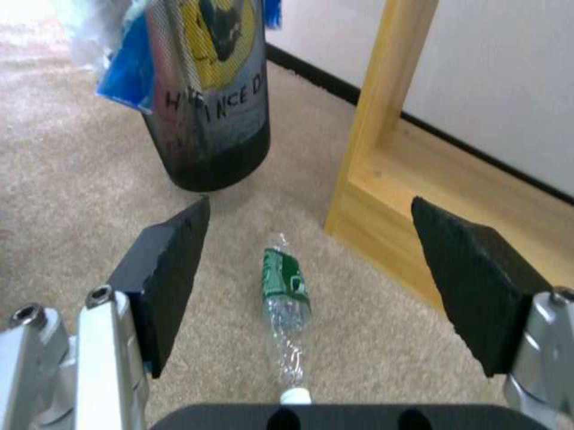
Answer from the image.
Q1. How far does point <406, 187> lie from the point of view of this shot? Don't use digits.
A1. Twenty inches.

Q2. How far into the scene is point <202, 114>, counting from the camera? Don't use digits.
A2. Fifteen inches.

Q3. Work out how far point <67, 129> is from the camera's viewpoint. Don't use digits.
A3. Twenty-three inches.

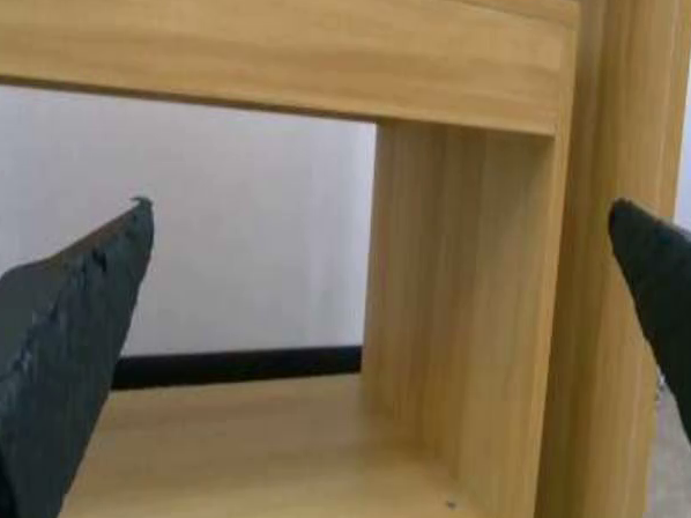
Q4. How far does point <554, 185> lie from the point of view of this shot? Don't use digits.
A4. Twenty inches.

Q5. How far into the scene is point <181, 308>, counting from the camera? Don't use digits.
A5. Forty inches.

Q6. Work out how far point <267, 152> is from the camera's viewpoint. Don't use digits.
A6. Forty inches.

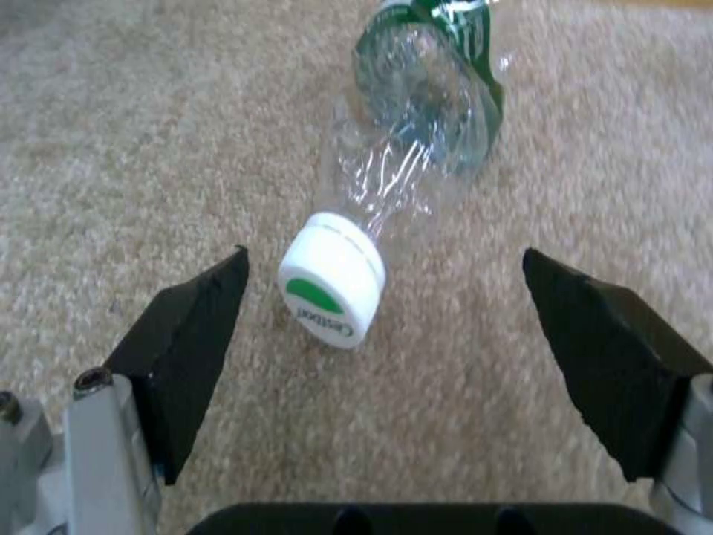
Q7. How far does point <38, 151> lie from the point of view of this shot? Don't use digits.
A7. Seven inches.

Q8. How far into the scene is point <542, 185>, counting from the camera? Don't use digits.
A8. Seven inches.

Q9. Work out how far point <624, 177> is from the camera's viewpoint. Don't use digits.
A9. Seven inches.

